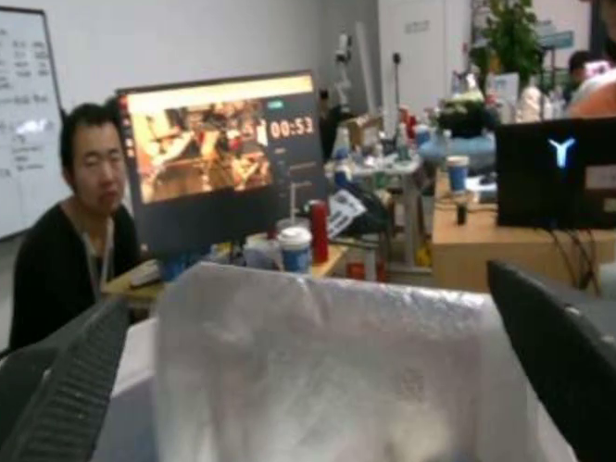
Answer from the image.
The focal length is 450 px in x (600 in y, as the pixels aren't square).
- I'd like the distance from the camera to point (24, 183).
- The camera is 2.36 m from point (24, 183).
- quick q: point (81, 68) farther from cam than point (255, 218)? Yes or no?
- yes
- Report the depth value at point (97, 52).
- It's about 2.93 m away.
